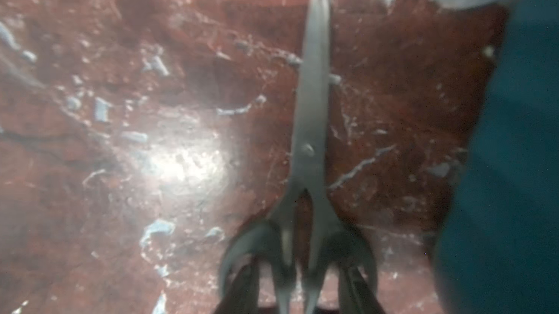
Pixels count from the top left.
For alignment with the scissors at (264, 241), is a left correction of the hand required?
Yep
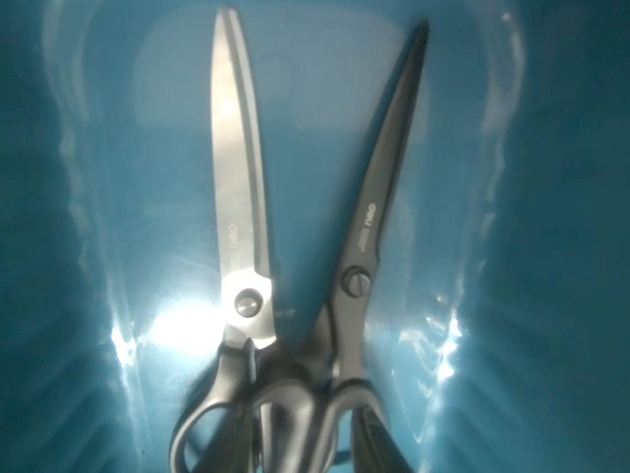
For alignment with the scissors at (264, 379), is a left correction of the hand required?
Yep
